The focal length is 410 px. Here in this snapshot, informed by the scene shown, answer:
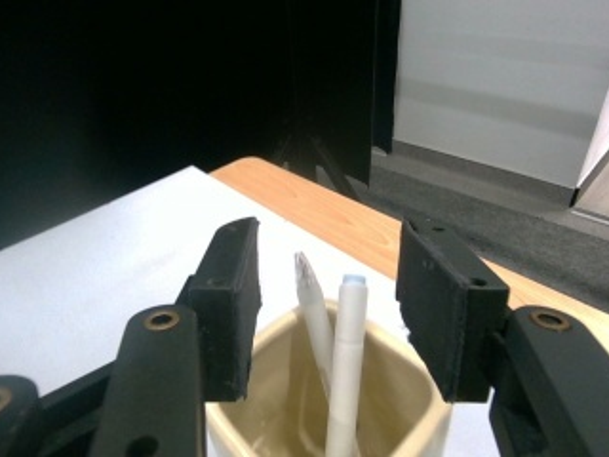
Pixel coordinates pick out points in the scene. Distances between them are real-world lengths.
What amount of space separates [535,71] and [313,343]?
152.6cm

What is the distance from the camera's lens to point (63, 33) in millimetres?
818

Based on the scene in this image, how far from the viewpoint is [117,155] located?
3.269 ft

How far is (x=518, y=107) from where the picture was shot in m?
1.47

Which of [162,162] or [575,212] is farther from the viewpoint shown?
[575,212]

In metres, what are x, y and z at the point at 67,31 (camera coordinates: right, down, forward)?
(-0.483, -0.402, 0.821)

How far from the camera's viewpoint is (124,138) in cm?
99.7

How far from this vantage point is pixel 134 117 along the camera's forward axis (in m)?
1.00

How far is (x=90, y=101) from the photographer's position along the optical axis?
0.90m

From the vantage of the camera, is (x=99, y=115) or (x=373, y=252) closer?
(x=373, y=252)

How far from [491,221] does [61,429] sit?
5.149 ft

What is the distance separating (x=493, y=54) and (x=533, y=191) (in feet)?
1.69

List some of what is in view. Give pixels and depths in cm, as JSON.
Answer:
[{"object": "capped pen", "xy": [347, 362], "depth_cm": 17.6}, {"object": "cup", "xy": [290, 404], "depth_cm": 21.6}]

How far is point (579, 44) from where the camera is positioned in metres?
1.27

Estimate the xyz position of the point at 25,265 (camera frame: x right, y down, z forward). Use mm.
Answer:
(-289, 39, 416)

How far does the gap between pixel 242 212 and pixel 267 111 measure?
0.97 meters

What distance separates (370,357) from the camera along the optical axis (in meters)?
0.19
